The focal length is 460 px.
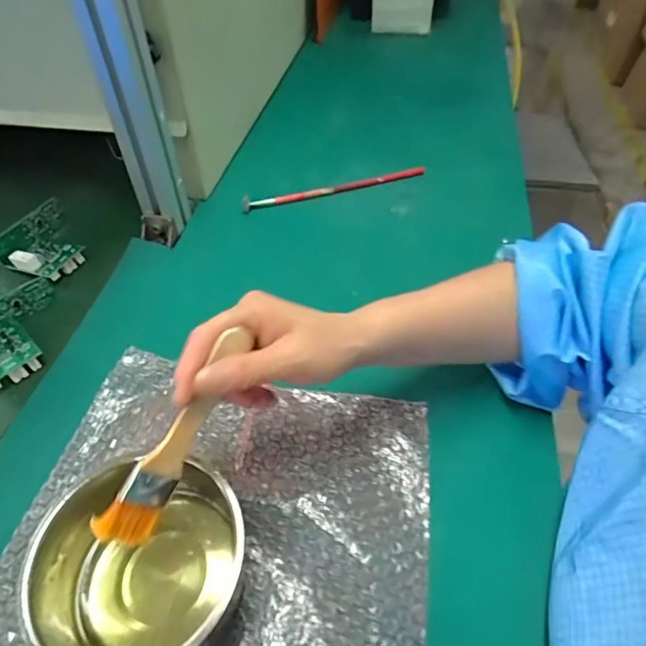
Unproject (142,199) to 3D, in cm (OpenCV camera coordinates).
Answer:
(-20.4, -13.9, 51.9)

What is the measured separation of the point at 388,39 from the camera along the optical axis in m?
1.15

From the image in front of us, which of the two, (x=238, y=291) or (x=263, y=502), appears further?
(x=238, y=291)

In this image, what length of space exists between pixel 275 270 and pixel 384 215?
0.23 m

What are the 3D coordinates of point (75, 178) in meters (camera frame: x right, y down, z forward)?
(-0.316, -0.185, 0.586)

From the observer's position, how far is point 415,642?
286mm

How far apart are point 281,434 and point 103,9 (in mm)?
379

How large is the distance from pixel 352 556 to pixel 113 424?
22.8 centimetres

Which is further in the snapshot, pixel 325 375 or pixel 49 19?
pixel 49 19

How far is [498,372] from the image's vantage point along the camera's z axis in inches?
15.77

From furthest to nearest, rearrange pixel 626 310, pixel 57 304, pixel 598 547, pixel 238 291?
pixel 238 291 → pixel 57 304 → pixel 626 310 → pixel 598 547

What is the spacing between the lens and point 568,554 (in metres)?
0.27

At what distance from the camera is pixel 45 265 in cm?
51.0

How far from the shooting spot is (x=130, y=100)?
1.428 ft

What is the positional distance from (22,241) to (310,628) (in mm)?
515

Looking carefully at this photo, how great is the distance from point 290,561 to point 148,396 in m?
0.19

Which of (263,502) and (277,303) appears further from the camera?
(263,502)

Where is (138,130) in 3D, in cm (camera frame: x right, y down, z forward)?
(-18.4, -19.2, 45.7)

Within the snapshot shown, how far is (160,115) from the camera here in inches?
18.43

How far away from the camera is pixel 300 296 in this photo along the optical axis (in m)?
0.79

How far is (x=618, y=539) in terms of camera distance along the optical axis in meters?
0.24

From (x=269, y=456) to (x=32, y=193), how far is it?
0.49m

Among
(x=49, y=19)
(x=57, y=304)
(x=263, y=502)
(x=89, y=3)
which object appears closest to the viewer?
(x=263, y=502)
